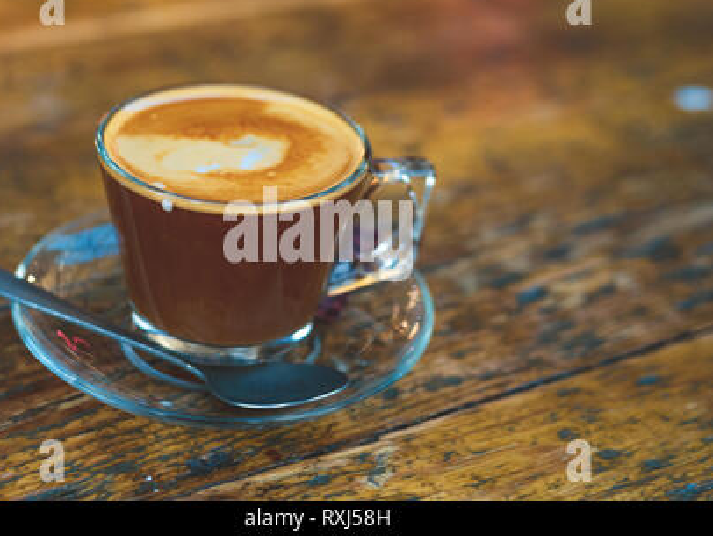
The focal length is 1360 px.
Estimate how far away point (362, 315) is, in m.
0.468
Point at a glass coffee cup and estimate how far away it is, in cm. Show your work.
Position in the image: (253, 187)
Edges: (109, 204), (422, 225)
Size in pixels = sqrt((422 - 109)^2 + (225 - 204)^2) = 314 px
Physical size: about 10.1 cm
Distance from the camera = focal length * physical size / size in pixels = 1360 * 10.1 / 314 = 43.7 cm
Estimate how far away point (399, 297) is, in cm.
46.9
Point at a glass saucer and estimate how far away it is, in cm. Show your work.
Position in the image: (178, 396)
Edges: (13, 315), (417, 357)
Size in pixels = sqrt((417 - 13)^2 + (357 - 315)^2) = 406 px
Physical size: about 13.3 cm
Distance from the camera = focal length * physical size / size in pixels = 1360 * 13.3 / 406 = 44.6 cm
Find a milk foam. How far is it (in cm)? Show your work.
Position in the image: (232, 143)
Edges: (104, 137), (364, 150)
Size in pixels = sqrt((364 - 104)^2 + (150 - 137)^2) = 260 px
Physical size: about 8.7 cm
Distance from the camera = focal length * physical size / size in pixels = 1360 * 8.7 / 260 = 45.5 cm
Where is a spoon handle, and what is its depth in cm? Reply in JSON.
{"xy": [60, 308], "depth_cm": 42.6}
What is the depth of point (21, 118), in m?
0.575
